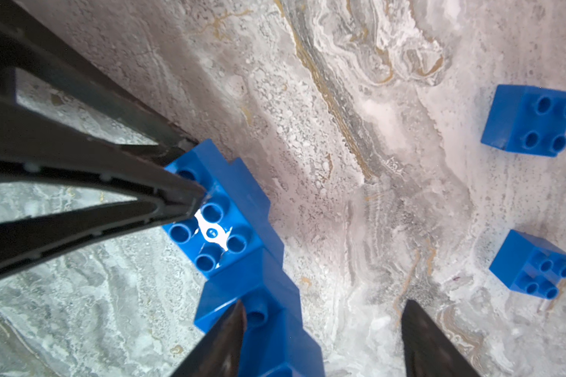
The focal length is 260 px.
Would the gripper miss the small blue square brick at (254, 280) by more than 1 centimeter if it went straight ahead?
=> yes
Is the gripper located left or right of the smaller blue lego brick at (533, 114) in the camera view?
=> left
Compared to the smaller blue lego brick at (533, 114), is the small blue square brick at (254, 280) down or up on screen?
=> down
